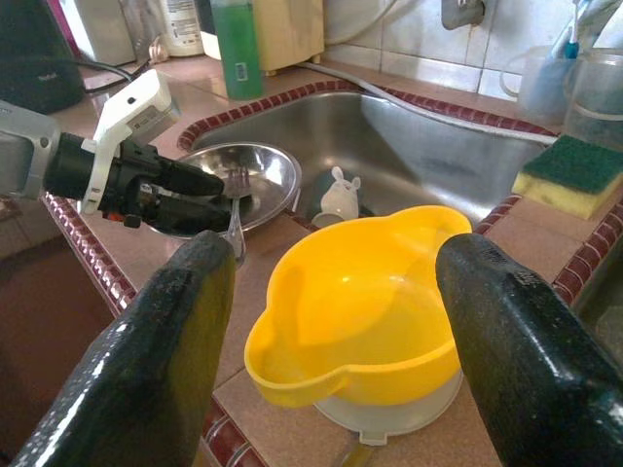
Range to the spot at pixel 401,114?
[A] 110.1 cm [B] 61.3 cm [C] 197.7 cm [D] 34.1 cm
B
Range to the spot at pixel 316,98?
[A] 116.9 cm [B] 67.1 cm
B
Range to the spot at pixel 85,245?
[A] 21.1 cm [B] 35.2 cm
B
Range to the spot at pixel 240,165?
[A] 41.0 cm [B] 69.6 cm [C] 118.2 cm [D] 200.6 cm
A
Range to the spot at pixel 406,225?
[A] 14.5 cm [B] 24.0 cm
B
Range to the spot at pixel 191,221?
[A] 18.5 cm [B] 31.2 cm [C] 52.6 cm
B
